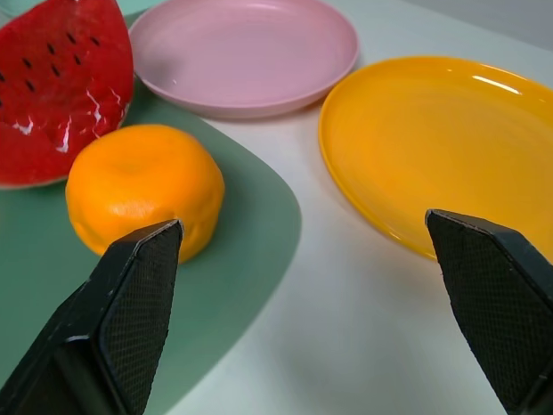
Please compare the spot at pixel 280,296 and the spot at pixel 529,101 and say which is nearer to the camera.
the spot at pixel 280,296

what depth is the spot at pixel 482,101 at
0.289 m

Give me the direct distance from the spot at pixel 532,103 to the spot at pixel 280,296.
0.262 m

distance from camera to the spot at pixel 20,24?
0.183 m

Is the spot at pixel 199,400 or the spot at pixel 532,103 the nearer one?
the spot at pixel 199,400

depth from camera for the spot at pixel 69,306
0.060 m

